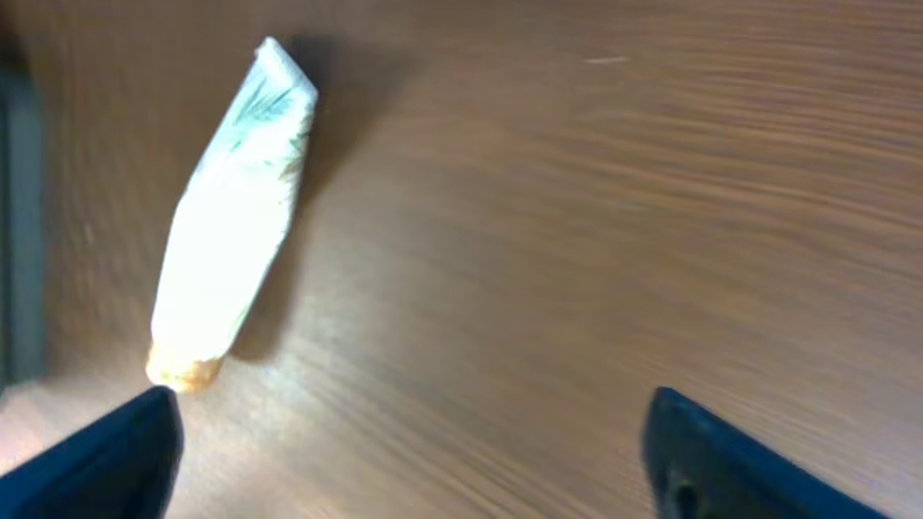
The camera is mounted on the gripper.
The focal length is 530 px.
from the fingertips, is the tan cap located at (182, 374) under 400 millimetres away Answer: yes
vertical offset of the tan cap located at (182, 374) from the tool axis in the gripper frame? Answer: down 151 millimetres
